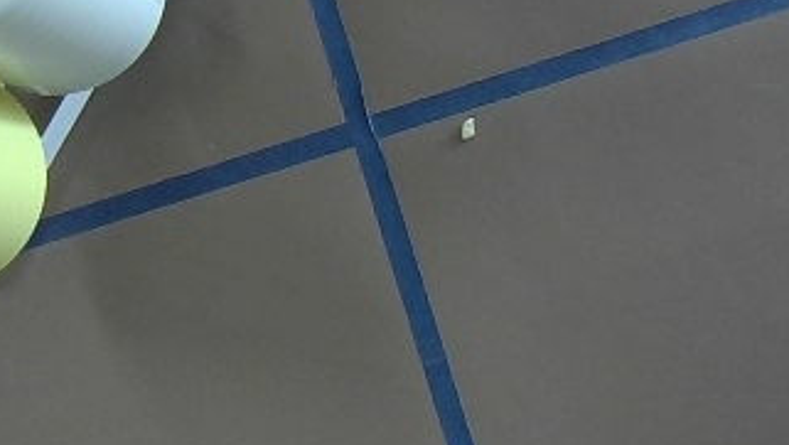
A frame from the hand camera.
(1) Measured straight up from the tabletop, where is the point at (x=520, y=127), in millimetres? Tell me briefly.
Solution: Its height is 0 millimeters.
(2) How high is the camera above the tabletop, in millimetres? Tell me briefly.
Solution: It's 433 millimeters up.
